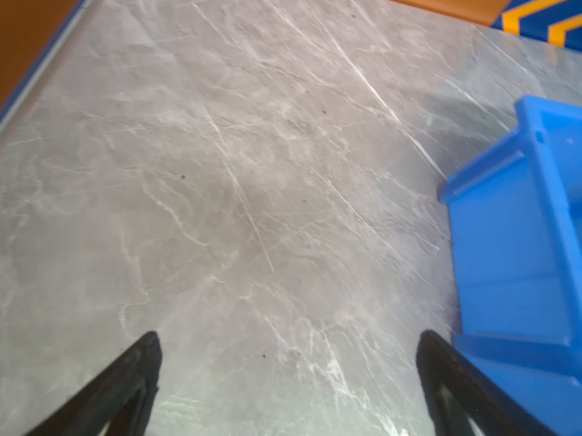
Question: For alignment with the bin near <564, 202>, how should the TCP move across and up or down in its own frame, in mm? Return JSON. Count right and up as positive.
Answer: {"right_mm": 179, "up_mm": 6}

Question: How much more must the gripper move forward for its fingers to be level with the bin near <564, 202>, in mm? Return JSON.
Answer: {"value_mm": 89}

